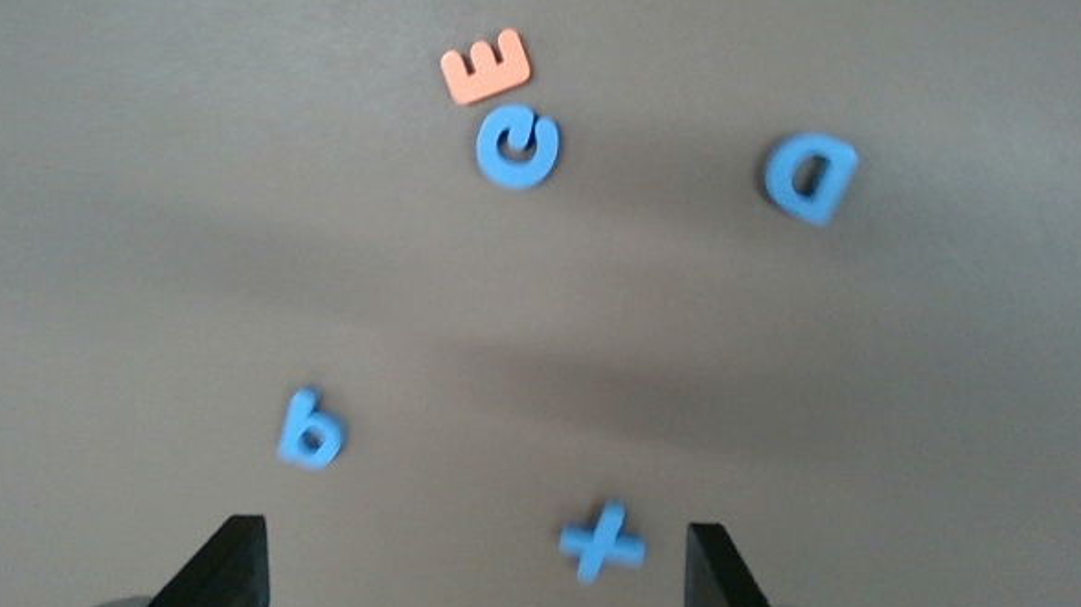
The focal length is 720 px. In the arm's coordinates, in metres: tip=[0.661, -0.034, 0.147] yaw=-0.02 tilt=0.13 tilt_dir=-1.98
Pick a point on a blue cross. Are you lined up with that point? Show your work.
Blue cross: pixel (600, 545)
Going straight down, the gripper lands at: (516, 356)
Offset right in the image ≈ 0.037 m
Offset up in the image ≈ -0.088 m
Image right, in the arm's axes = (cos(yaw), sin(yaw)) = (cos(-0.02), sin(-0.02)) = (1.000, -0.020)
Image up, in the arm's axes = (-sin(yaw), cos(yaw)) = (0.020, 1.000)
Move = offset right × image right + offset up × image up = 0.037 × (1.000, -0.020) + (-0.088) × (0.020, 1.000) = (0.035, -0.089) m
Goal = tip + move = (0.661, -0.034) + (0.035, -0.089) = (0.696, -0.123) m
Length of the move = √(0.035² + (-0.089)²) = 0.096 m
Lined up (within 0.02 m)? 0.096 ≥ 0.02, so no
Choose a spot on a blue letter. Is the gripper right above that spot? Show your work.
Blue letter: pixel (813, 205)
Going straight down, the gripper lands at: (516, 356)
Offset right in the image ≈ 0.120 m
Offset up in the image ≈ 0.065 m
Image right, in the arm's axes = (cos(yaw), sin(yaw)) = (cos(-0.02), sin(-0.02)) = (1.000, -0.020)
Image up, in the arm's axes = (-sin(yaw), cos(yaw)) = (0.020, 1.000)
Move = offset right × image right + offset up × image up = 0.120 × (1.000, -0.020) + 0.065 × (0.020, 1.000) = (0.121, 0.063) m
Goal = tip + move = (0.661, -0.034) + (0.121, 0.063) = (0.782, 0.029) m
Length of the move = √(0.121² + 0.063²) = 0.136 m
Lined up (within 0.02 m)? 0.136 ≥ 0.02, so no
